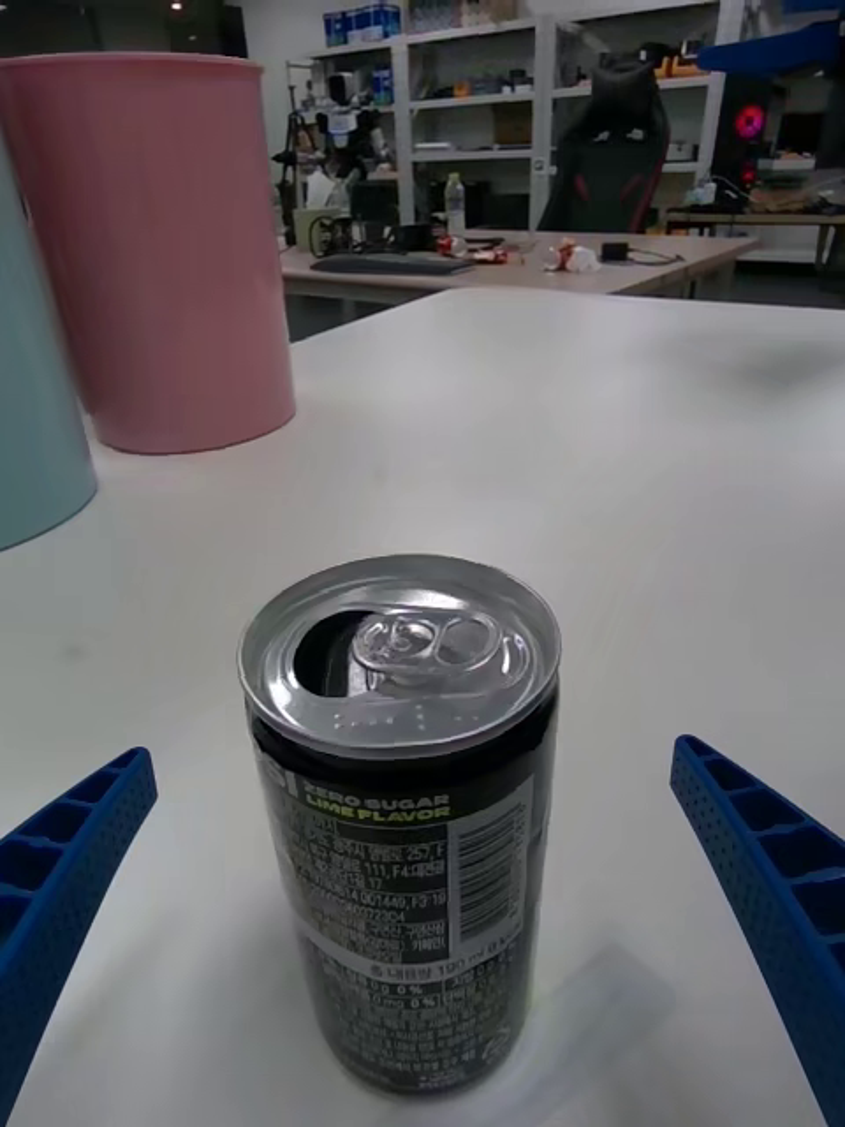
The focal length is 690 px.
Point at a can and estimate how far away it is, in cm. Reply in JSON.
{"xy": [405, 752], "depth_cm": 9.4}
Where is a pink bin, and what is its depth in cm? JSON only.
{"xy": [154, 217], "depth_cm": 39.6}
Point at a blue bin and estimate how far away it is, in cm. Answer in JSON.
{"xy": [44, 464], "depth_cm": 37.2}
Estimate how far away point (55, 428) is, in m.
0.377
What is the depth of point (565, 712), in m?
0.244
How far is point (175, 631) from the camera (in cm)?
29.4
